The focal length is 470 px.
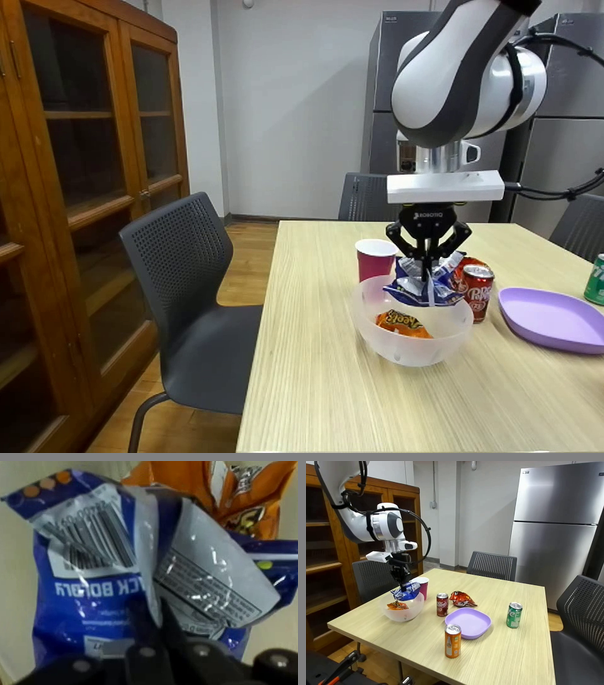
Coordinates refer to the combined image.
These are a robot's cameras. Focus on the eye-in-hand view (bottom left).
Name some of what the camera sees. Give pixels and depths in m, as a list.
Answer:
- crinkled snack bag (83,617): 0.157 m

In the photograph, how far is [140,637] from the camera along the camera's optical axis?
136mm

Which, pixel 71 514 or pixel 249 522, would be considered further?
pixel 249 522

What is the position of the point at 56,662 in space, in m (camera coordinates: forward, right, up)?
(0.120, -0.024, -0.023)

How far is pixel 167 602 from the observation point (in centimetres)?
15.8

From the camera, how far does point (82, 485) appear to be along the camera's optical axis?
0.154 m

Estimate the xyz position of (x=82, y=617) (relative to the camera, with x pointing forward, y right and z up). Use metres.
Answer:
(0.157, -0.022, -0.015)

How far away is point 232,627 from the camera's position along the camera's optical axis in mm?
166

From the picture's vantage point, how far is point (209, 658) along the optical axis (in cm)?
12.5

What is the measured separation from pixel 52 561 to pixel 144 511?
34 mm

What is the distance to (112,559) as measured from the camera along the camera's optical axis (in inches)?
6.01

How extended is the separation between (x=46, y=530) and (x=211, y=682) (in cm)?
7.3

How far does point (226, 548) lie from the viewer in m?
0.160

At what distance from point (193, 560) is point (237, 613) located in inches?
0.92

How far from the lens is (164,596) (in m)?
0.160

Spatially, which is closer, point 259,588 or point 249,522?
point 259,588

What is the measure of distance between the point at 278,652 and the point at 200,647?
0.064 feet
